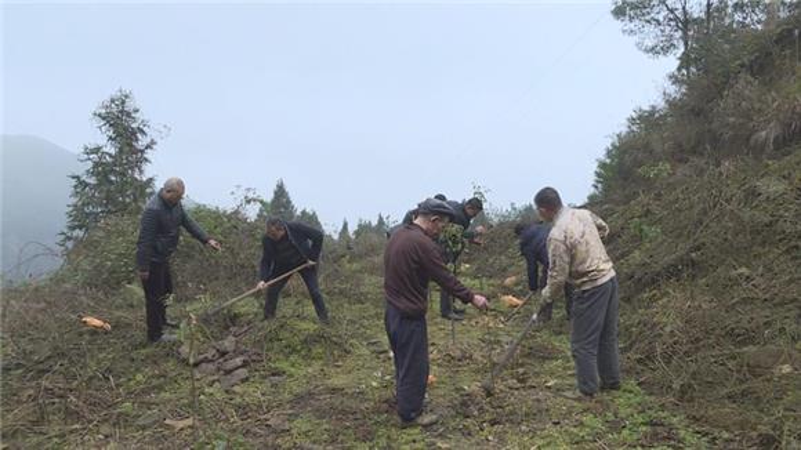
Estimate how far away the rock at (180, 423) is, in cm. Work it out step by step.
Endpoints: (163, 423), (194, 421)
Physical size ~ 23.7 cm
Size in pixels = sqrt((194 - 163)**2 + (423 - 421)**2) = 31 px
Focal length ~ 580 px
Depth = focal length * physical size / size in pixels = 580 * 23.7 / 31 = 443.4 cm
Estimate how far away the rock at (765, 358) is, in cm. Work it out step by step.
Endpoints: (743, 359), (784, 355)
Physical size ~ 32.5 cm
Size in pixels = sqrt((784 - 743)**2 + (359 - 355)**2) = 41 px
Depth = focal length * physical size / size in pixels = 580 * 32.5 / 41 = 459.8 cm
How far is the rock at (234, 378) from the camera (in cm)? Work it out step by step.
Endpoints: (220, 385), (248, 371)
Physical size ~ 29.6 cm
Size in pixels = sqrt((248 - 220)**2 + (385 - 371)**2) = 31 px
Depth = focal length * physical size / size in pixels = 580 * 29.6 / 31 = 553.8 cm
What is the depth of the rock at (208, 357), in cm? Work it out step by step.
Endpoints: (191, 364), (220, 353)
Physical size ~ 32.2 cm
Size in pixels = sqrt((220 - 191)**2 + (364 - 353)**2) = 31 px
Depth = focal length * physical size / size in pixels = 580 * 32.2 / 31 = 602.5 cm
